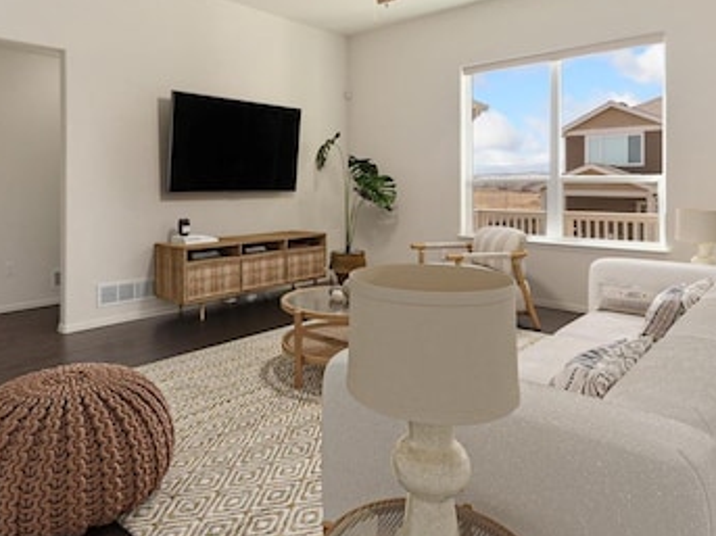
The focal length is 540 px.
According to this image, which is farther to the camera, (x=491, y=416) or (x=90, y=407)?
(x=90, y=407)

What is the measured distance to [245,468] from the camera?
2217mm

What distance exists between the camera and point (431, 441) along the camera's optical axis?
105 cm

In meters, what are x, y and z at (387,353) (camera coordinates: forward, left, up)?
(0.95, -0.04, -0.14)

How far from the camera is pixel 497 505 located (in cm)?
123

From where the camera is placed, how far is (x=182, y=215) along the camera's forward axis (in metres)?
4.80

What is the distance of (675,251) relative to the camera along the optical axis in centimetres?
457

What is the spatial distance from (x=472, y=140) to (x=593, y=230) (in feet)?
4.80

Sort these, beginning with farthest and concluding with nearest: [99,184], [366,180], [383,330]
[366,180] > [99,184] > [383,330]

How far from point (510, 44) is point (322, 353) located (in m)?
3.66

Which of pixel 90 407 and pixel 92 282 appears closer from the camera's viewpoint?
pixel 90 407

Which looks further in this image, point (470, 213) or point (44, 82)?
point (470, 213)

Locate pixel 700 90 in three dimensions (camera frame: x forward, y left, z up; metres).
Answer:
(4.29, -2.61, 1.40)

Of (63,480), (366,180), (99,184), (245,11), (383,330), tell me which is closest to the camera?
(383,330)

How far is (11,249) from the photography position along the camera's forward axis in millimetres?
4685

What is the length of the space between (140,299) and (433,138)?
3383 millimetres

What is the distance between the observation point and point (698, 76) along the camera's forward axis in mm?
4276

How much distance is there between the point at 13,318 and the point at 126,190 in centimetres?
150

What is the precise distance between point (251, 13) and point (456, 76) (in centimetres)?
220

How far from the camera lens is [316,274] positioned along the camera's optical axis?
5.54m

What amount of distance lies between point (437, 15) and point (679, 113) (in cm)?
247

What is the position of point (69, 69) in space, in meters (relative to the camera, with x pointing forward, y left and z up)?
(3.79, 2.24, 1.54)

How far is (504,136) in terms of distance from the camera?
544 centimetres
